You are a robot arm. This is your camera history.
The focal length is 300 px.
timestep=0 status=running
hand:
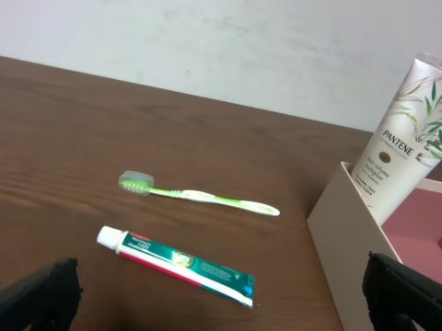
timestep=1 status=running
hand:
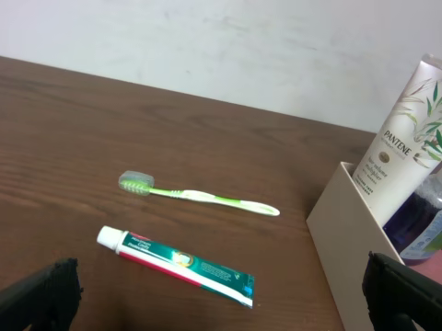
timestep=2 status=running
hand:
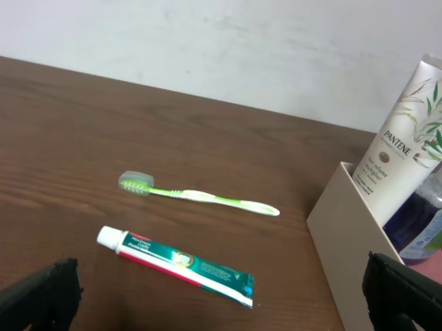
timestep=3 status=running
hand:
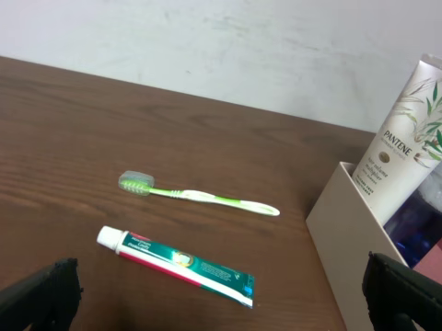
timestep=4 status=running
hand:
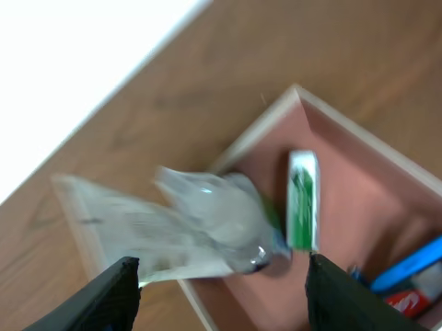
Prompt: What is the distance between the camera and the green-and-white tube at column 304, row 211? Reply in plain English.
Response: Relative to the camera, the green-and-white tube at column 304, row 211 sits at a depth of 259 mm.

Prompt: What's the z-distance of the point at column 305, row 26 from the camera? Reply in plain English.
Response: The point at column 305, row 26 is at a depth of 405 mm.

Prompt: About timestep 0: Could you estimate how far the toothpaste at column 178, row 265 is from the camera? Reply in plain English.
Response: The camera sees the toothpaste at column 178, row 265 at a depth of 256 mm.

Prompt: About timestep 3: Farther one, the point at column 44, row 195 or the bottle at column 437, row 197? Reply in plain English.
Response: Of the point at column 44, row 195 and the bottle at column 437, row 197, the one farther from the camera is the point at column 44, row 195.

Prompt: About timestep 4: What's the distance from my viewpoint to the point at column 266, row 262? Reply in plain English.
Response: The estimated depth of the point at column 266, row 262 from the camera is 230 mm.

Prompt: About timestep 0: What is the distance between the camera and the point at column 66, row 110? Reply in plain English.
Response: The point at column 66, row 110 sits 437 mm from the camera.

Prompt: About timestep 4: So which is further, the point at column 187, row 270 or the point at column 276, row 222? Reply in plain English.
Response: Of the point at column 187, row 270 and the point at column 276, row 222, the more remote from the camera is the point at column 276, row 222.

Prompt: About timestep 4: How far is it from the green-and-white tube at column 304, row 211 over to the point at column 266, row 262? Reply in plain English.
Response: The segment joining the green-and-white tube at column 304, row 211 and the point at column 266, row 262 has a length of 59 mm.

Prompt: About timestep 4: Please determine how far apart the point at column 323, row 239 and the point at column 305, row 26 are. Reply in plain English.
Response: The point at column 323, row 239 and the point at column 305, row 26 are 284 mm apart.

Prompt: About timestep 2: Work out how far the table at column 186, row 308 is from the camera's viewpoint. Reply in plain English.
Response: As far as I can tell, the table at column 186, row 308 is 242 mm from the camera.

